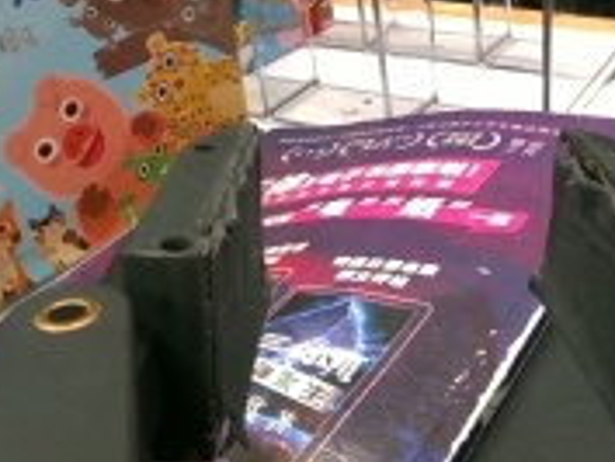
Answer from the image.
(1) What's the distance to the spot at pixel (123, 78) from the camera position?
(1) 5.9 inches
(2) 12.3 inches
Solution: 2
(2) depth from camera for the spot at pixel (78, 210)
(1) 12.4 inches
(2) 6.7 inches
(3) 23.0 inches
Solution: 1
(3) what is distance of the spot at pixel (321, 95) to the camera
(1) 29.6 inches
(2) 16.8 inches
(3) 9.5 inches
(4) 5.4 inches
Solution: 2
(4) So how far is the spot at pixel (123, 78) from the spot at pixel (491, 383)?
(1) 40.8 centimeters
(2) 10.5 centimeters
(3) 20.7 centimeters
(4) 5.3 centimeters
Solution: 3
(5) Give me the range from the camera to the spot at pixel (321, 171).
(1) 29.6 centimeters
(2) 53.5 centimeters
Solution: 1
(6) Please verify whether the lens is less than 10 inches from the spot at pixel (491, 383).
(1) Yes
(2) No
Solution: 1
